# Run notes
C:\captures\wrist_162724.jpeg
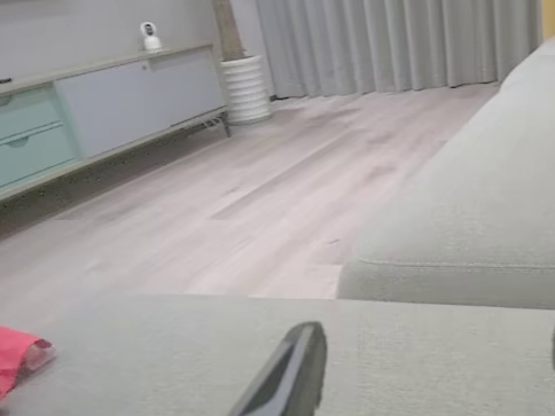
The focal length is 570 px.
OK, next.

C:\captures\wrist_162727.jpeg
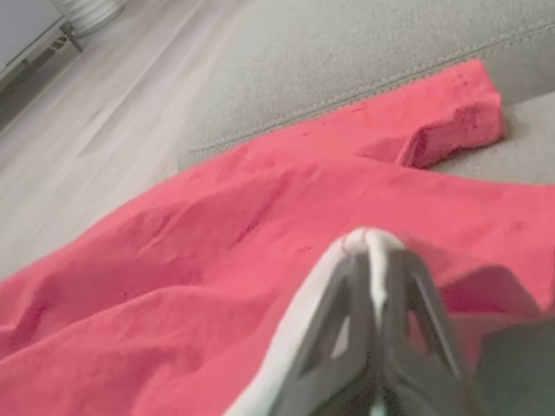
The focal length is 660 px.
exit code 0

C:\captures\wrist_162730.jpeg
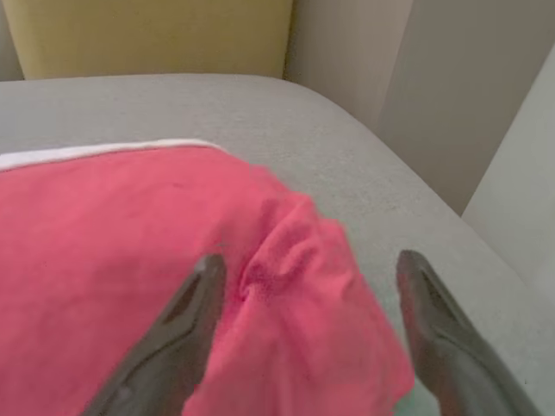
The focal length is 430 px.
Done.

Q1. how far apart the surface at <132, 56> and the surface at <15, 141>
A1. 0.23 m

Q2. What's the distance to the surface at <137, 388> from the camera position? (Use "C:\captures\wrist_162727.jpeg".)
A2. It's 0.23 m away.

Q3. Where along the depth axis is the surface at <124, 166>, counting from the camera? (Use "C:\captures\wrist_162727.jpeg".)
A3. 1.68 m from the camera.

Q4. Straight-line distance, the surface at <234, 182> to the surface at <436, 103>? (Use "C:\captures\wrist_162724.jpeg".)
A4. Looks like 1.45 m.

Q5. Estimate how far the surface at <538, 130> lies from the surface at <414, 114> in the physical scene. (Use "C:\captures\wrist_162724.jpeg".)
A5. Approximately 2.22 m.

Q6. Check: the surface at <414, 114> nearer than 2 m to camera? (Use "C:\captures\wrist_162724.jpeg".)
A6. no

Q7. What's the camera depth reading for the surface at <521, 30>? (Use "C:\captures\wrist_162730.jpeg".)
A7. Its depth is about 0.45 m.

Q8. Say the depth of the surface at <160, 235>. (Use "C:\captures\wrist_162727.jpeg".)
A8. Somewhere near 0.27 m.

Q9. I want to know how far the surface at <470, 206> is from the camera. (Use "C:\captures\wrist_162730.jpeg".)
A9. 0.66 m.

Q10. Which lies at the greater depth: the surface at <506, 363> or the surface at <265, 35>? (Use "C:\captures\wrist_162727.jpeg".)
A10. The surface at <265, 35> lies farther out.

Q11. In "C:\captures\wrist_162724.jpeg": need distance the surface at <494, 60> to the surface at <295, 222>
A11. About 2.38 m, straight-line.

